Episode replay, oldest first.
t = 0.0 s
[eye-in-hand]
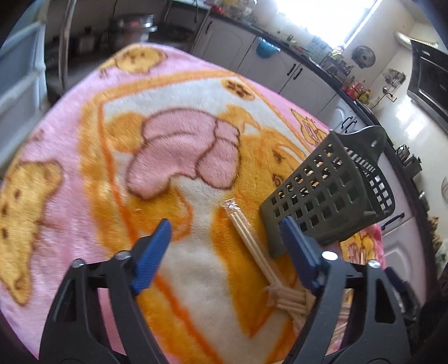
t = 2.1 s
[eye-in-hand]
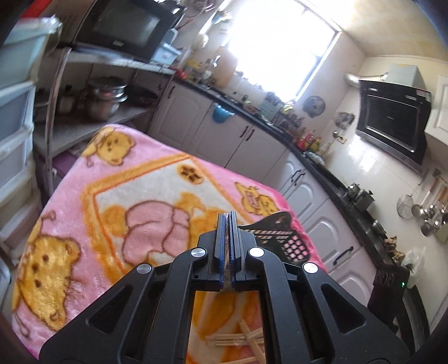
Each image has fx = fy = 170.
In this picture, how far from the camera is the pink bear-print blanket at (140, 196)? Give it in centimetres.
approx. 35 centimetres
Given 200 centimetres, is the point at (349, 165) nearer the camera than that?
yes
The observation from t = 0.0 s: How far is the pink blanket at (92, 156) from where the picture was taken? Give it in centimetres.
approx. 14 centimetres
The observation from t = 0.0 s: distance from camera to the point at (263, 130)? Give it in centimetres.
approx. 31 centimetres
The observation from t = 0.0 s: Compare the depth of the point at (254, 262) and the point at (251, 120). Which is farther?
the point at (251, 120)
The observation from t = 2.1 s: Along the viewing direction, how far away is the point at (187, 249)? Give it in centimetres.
approx. 31 centimetres
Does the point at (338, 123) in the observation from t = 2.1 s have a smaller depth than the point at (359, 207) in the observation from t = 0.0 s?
no
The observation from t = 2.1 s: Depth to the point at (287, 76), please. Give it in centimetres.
approx. 180 centimetres
